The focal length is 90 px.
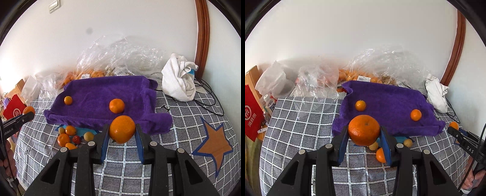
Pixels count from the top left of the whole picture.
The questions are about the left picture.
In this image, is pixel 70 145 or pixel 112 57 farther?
pixel 112 57

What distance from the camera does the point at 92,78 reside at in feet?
1.218

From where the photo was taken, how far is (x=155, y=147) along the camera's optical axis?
6.9 cm

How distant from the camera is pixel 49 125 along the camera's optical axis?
10.04 inches

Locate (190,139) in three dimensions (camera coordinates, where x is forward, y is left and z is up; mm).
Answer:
(177, -175, -93)

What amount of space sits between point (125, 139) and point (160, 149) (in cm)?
4.6

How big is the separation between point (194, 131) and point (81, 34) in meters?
0.614

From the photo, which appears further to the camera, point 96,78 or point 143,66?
point 143,66

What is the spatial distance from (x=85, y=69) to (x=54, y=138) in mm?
351

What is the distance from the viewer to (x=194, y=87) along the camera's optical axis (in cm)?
26.3

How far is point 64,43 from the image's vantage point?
37.4 cm

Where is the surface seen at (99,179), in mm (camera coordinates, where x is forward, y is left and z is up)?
(144, 49, -163)

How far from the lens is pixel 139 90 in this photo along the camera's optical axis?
1.085ft

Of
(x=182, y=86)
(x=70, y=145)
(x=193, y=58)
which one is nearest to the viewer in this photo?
(x=70, y=145)

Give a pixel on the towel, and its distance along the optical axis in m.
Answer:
(85, 110), 0.288 m

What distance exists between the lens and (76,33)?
0.345 m

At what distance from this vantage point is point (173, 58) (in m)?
0.296

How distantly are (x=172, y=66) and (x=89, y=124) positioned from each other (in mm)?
335
